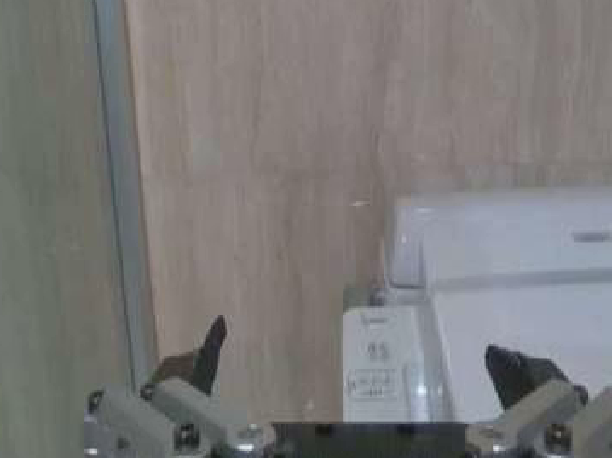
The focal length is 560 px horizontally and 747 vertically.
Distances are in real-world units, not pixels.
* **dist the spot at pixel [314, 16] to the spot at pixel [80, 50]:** 343 millimeters
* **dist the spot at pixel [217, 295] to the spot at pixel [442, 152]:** 400 millimeters
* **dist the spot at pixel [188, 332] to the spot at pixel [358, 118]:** 387 millimeters
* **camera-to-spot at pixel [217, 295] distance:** 918 millimeters
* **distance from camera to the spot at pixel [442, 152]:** 842 millimeters
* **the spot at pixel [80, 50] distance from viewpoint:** 813 millimeters
